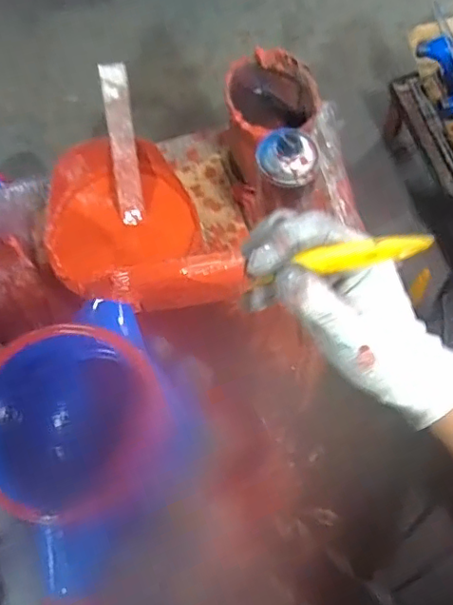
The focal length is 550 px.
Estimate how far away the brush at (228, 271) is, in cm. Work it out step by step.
Edge pixels: (103, 295), (435, 242)
Real span across the line of sight ≈ 17.8 cm
Span in pixels = sqrt((435 - 103)^2 + (295 - 242)^2) = 336 px
Distance = focal length * real span / span in pixels = 550 * 17.8 / 336 = 29.1 cm
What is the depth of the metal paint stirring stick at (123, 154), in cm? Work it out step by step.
Edge pixels: (111, 64), (135, 226)
Real span across the line of sight ≈ 16.7 cm
Span in pixels = sqrt((135 - 111)^2 + (226 - 64)^2) = 164 px
Distance = focal length * real span / span in pixels = 550 * 16.7 / 164 = 56.0 cm
